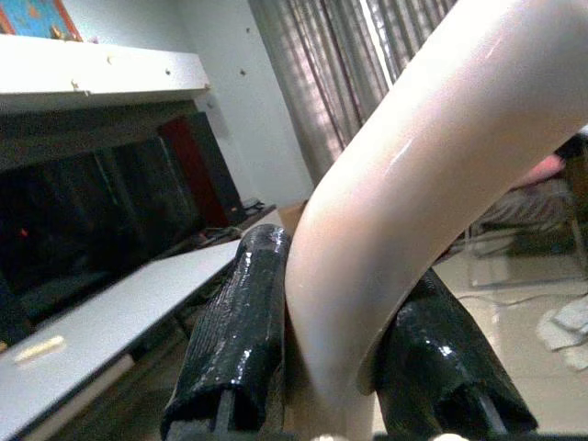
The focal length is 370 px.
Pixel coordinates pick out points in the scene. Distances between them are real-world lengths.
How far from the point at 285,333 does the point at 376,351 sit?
1.6cm

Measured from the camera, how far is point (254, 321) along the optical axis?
0.184 ft

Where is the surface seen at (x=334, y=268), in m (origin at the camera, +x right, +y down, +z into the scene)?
(0.007, 0.009, 0.060)

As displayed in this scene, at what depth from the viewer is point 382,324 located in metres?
0.062

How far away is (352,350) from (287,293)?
0.015m

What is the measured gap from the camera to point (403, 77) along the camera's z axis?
2.44 inches

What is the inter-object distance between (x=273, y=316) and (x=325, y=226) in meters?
0.017

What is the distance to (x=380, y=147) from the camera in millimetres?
58

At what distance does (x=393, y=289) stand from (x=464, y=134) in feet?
0.087

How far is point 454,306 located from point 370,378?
1.9 centimetres

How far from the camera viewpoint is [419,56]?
0.061m

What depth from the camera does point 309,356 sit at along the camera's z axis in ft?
0.208

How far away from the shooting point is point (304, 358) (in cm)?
6.4

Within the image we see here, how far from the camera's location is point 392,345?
0.062 meters

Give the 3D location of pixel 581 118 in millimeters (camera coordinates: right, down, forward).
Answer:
(46, -15, 60)

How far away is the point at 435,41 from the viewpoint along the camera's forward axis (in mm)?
60

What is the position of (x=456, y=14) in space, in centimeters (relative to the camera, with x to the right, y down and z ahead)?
(2.6, -3.3, 6.0)
